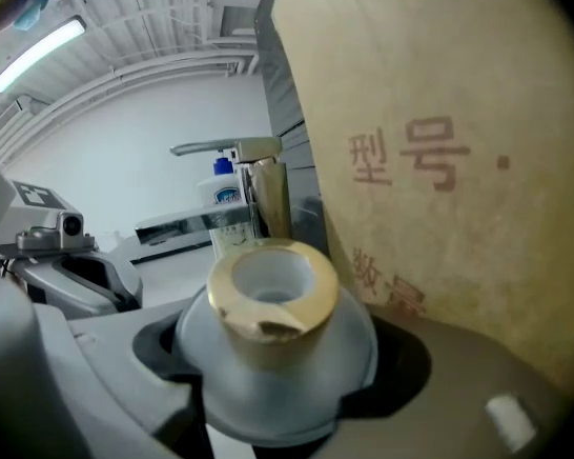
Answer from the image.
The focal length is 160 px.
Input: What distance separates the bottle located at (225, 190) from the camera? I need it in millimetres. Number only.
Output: 222
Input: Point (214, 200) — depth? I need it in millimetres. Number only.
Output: 223
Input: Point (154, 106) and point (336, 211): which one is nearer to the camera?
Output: point (336, 211)
